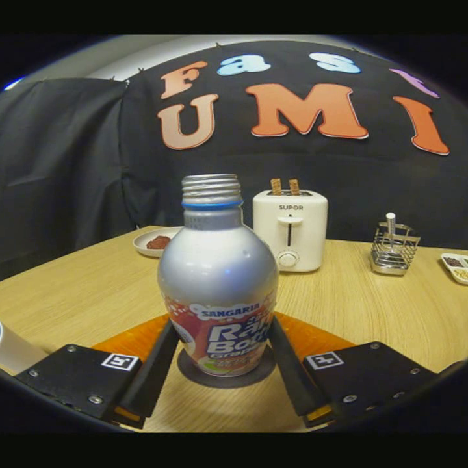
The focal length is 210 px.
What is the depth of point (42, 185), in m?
0.597
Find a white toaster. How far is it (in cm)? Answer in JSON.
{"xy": [290, 229], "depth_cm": 33.7}
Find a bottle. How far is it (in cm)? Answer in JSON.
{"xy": [217, 279], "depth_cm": 9.2}
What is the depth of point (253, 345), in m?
0.117
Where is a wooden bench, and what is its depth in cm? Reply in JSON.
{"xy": [381, 312], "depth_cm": 21.8}
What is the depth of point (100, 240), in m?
0.831
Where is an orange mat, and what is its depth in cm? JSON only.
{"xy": [316, 338], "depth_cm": 9.9}
